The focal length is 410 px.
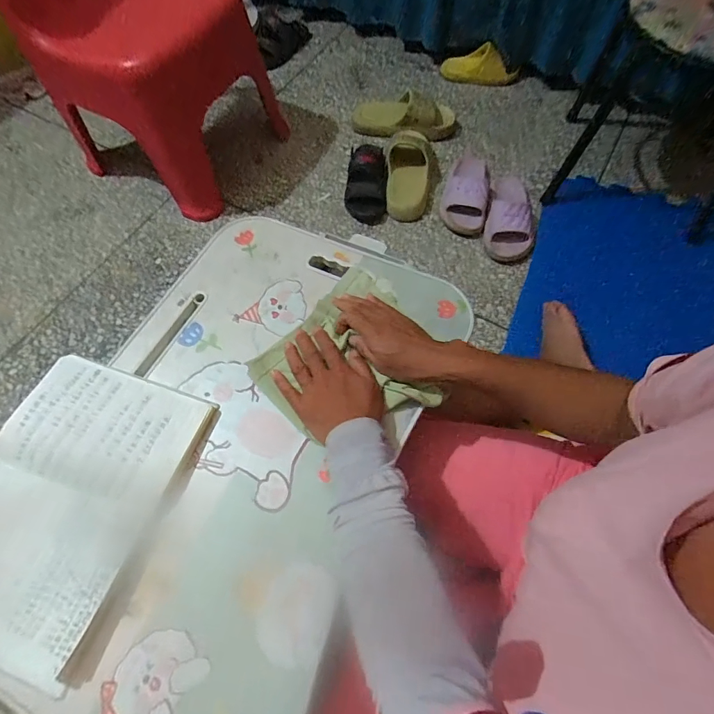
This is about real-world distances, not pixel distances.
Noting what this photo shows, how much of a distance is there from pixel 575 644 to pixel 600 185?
885 mm

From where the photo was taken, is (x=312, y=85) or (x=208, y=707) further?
(x=312, y=85)

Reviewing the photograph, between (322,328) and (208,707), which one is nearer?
(208,707)

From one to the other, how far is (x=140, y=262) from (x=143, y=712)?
0.765 metres

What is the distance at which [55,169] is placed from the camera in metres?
0.950

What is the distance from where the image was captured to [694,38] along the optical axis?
579 millimetres

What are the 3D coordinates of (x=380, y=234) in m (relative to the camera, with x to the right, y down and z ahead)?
(0.050, -0.263, 0.876)

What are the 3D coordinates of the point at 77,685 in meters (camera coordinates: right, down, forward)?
(-0.247, 0.290, 0.360)

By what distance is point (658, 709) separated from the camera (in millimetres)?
176

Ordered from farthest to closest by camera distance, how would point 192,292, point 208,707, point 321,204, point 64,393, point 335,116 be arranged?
point 335,116 > point 321,204 > point 192,292 > point 64,393 > point 208,707

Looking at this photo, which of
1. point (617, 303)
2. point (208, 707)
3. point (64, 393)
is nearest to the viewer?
point (208, 707)

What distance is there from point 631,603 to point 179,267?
2.917 ft

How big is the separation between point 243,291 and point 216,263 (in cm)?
6.1

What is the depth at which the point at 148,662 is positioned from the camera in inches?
14.55

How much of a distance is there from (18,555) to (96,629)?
0.106m

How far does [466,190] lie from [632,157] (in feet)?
1.406

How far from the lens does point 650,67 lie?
81.2 cm

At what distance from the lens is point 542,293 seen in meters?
0.777

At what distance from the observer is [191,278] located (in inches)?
21.73

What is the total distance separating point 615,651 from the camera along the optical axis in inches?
8.13

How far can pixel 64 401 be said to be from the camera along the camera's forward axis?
45.6cm

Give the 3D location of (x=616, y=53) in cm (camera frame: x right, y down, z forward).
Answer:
(50.4, -59.1, 79.4)

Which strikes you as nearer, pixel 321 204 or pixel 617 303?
pixel 617 303
